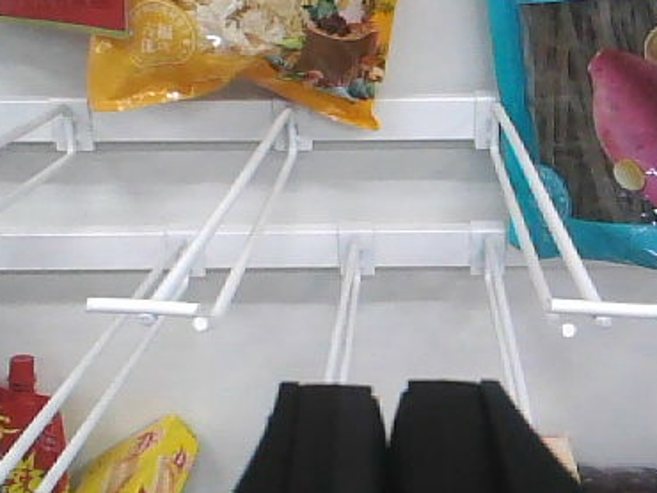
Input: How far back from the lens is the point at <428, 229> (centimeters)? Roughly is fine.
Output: 62 cm
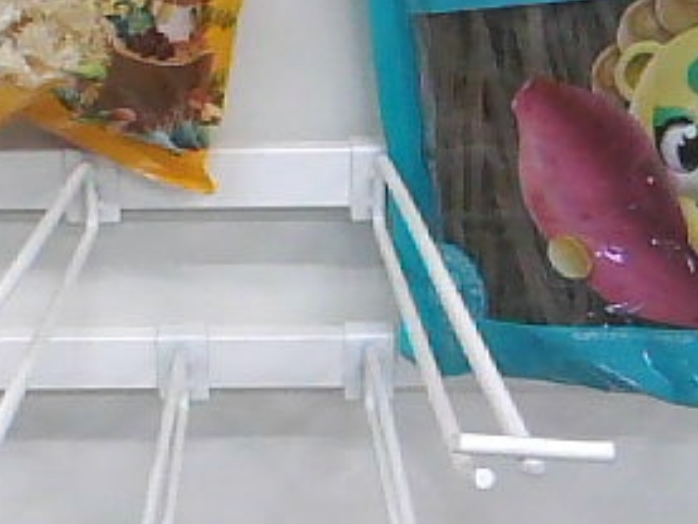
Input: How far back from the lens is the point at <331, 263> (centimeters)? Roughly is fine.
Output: 63 cm
